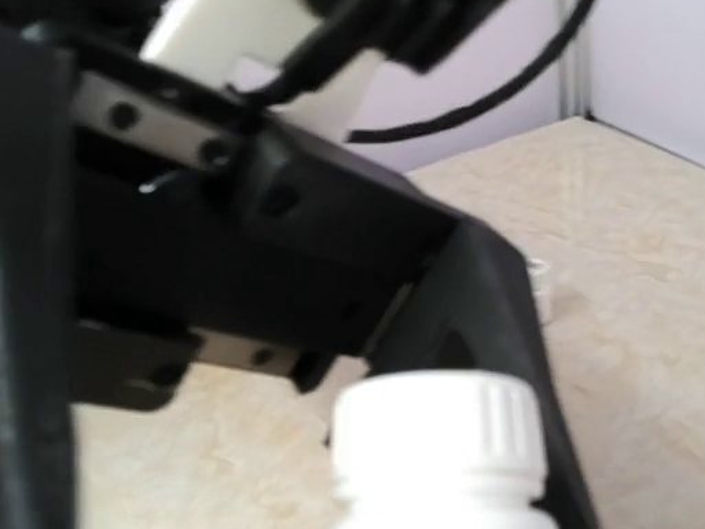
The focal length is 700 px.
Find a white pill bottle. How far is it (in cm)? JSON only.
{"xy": [437, 451], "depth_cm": 8.2}
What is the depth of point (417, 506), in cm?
7.9
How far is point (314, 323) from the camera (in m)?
0.166
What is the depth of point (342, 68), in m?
0.138
